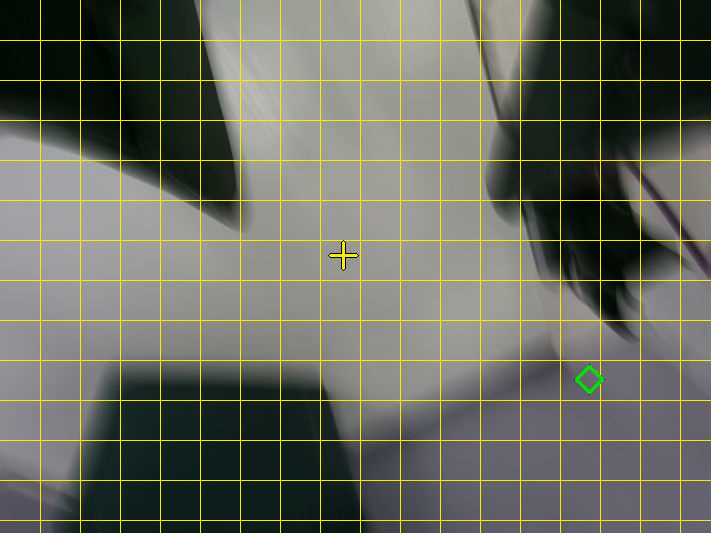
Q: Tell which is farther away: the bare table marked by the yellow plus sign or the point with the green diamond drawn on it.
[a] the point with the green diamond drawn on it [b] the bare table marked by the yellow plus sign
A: a
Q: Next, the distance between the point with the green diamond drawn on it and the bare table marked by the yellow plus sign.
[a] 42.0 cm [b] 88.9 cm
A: a
